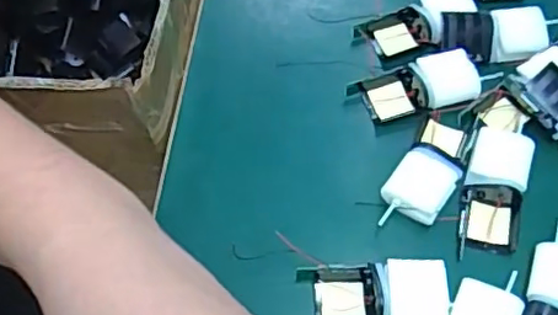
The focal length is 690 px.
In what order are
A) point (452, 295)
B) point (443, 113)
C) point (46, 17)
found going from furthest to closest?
point (46, 17) > point (443, 113) > point (452, 295)

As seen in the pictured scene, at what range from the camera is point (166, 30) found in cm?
44.7

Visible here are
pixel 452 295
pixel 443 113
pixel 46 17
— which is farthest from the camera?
pixel 46 17

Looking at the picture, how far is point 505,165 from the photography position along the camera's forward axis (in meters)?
0.435

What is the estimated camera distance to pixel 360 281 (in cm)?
41.0

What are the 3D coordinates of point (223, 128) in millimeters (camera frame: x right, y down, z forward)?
(-37, -19, 459)

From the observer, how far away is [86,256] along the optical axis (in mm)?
241

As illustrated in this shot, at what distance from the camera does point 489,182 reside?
42.9cm

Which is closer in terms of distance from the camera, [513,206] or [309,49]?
[513,206]

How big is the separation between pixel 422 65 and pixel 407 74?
12 millimetres

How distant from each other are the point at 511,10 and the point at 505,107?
0.251 feet

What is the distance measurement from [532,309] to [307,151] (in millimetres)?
168

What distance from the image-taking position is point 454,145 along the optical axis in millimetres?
462

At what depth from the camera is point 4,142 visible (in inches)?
11.15

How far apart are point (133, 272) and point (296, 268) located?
7.16 inches

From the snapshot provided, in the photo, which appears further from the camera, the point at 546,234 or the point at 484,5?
the point at 484,5

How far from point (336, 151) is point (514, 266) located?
0.133m

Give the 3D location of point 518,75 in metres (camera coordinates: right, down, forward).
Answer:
(0.162, -0.055, 0.461)

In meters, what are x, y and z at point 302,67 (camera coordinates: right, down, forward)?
(0.017, -0.063, 0.480)

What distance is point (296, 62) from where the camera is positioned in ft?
1.582

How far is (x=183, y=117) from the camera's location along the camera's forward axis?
0.466m

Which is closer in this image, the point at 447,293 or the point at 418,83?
the point at 447,293

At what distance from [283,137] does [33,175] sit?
0.713 ft
